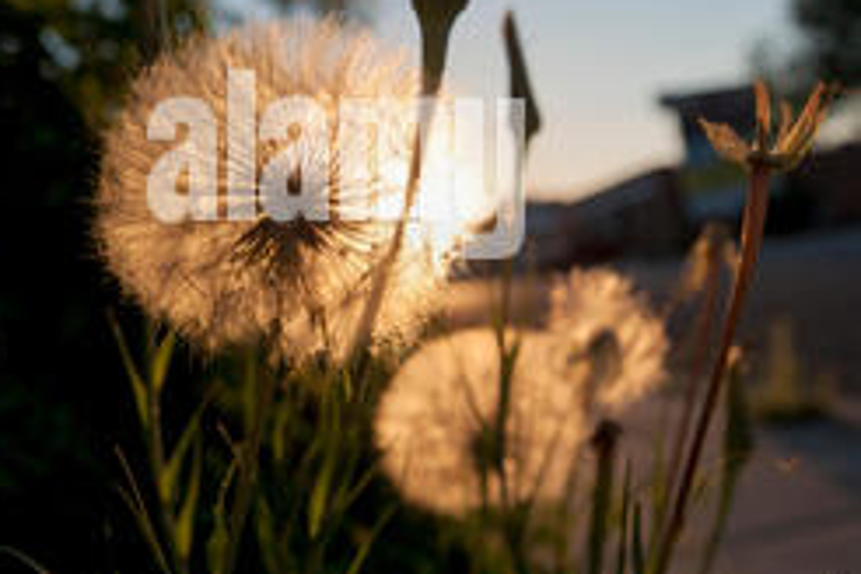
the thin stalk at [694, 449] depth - 11.3 inches
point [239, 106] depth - 12.6 inches
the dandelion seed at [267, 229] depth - 13.1 inches
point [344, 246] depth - 13.0 inches
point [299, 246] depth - 12.9 inches
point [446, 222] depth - 12.1 inches
